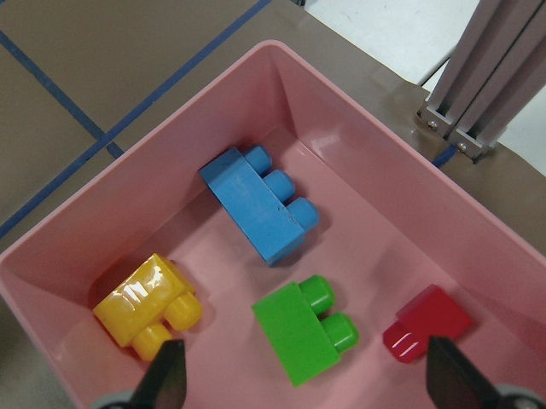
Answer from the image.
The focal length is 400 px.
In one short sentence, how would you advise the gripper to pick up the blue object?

Grasp it gently across its narrower width, by the flat sides of its body, and lift it straight up.

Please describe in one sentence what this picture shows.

The picture shows an open pink container holding four plastic toy blocks, coloured blue, yellow, green and red, with dark gripper fingers visible at the bottom edge.

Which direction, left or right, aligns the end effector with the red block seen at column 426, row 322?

right

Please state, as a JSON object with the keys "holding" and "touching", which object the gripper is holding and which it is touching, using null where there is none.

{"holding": null, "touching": null}

